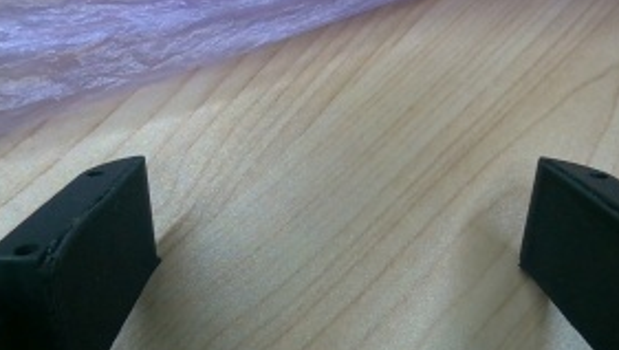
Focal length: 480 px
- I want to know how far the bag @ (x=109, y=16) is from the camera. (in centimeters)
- 13.1 cm.
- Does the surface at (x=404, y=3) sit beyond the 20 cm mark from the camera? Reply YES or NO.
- NO.
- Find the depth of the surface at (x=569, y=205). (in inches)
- 2.9 in.
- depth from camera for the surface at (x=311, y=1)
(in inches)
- 5.3 in.
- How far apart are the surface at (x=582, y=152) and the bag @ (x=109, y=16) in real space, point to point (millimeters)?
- 128 mm.
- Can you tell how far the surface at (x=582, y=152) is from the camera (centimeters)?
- 11.5 cm.
